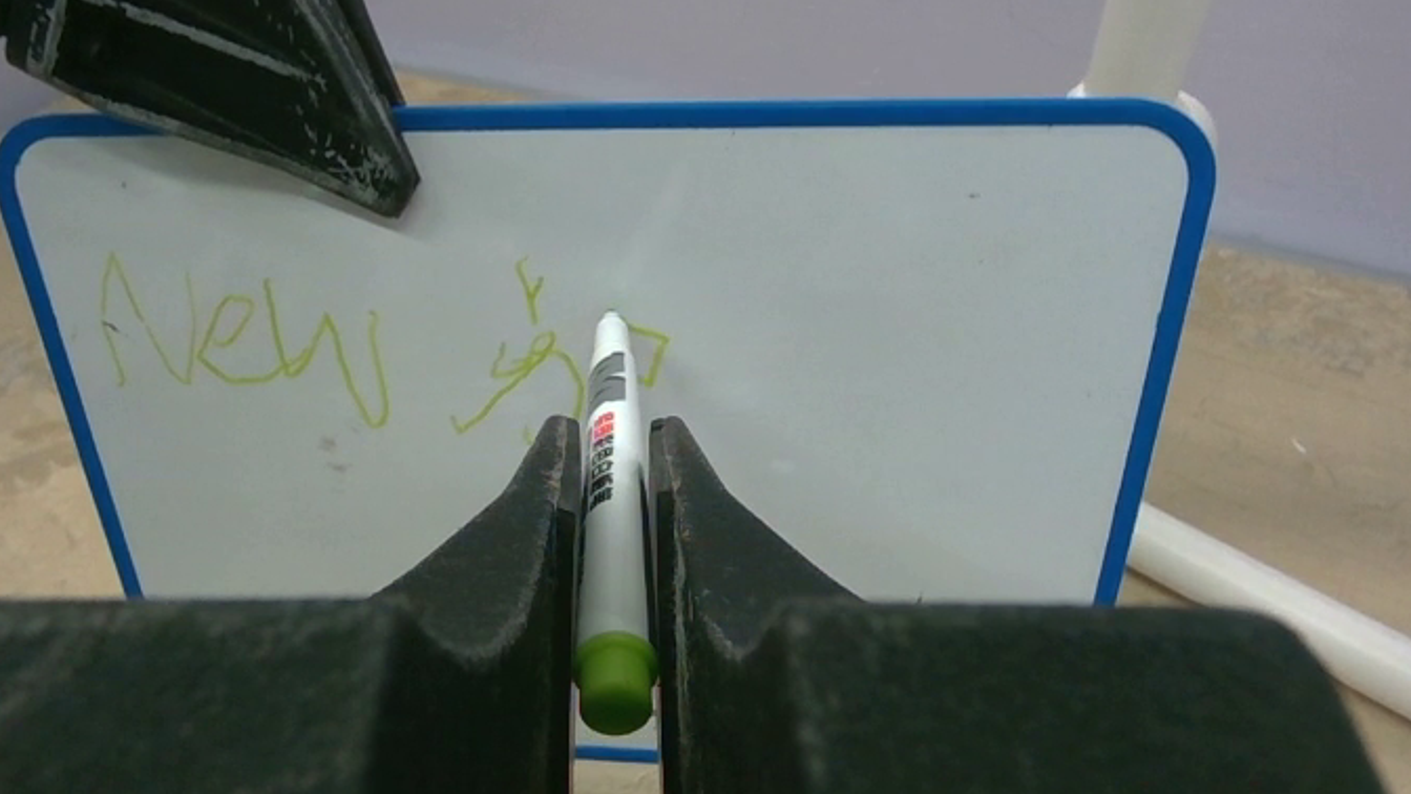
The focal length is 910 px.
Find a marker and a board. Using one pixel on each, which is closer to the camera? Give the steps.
Marker: pixel (614, 652), depth ≈ 9.9 cm
Board: pixel (891, 274), depth ≈ 22.0 cm
Comparison: 9.9 < 22.0
Answer: marker
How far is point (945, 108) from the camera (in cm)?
20.4
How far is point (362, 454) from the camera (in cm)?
25.4
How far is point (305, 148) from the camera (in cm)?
21.0
